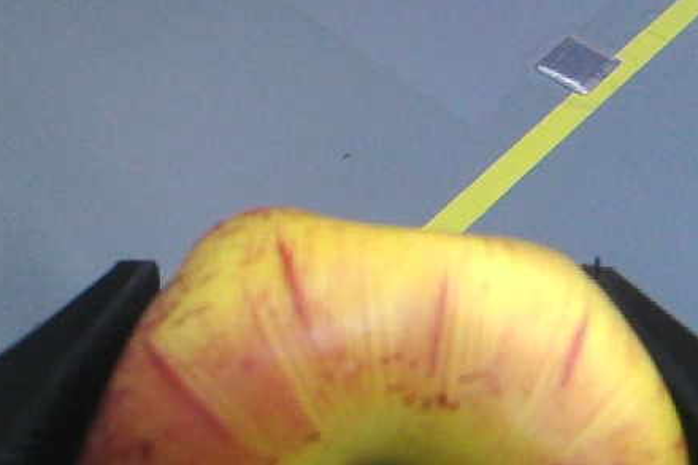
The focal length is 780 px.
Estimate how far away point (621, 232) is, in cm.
126.1
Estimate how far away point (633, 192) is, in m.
1.31
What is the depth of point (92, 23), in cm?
177.3
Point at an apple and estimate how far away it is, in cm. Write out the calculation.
Pixel: (330, 375)
Edges: (116, 369), (654, 369)
Apparent span = 654 - 116 = 538 px
Physical span ~ 6.1 cm
Distance from the camera = focal length * physical span / apparent span = 780 * 6.1 / 538 = 8.8 cm
